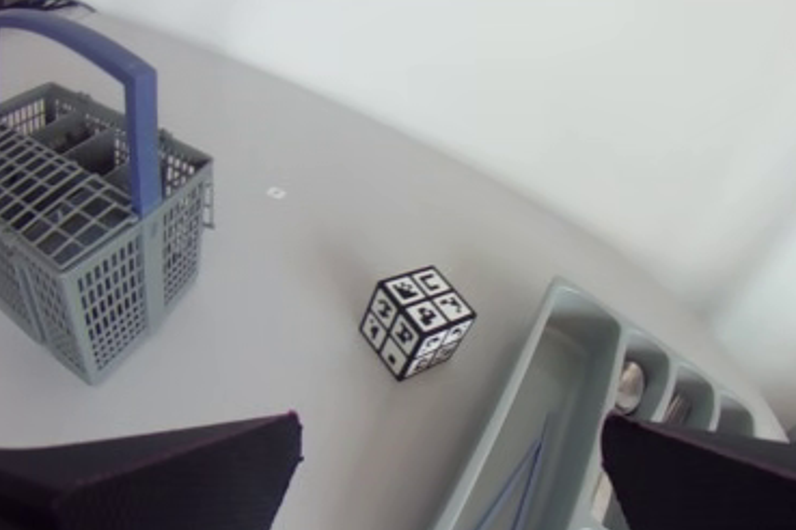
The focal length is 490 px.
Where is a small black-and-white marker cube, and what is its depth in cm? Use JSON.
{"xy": [417, 322], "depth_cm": 36.3}
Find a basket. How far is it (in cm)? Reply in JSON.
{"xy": [72, 242], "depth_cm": 21.1}
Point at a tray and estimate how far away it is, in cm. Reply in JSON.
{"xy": [570, 388], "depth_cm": 46.6}
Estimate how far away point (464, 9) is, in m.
0.588
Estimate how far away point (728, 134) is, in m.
0.589
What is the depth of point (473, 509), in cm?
33.6
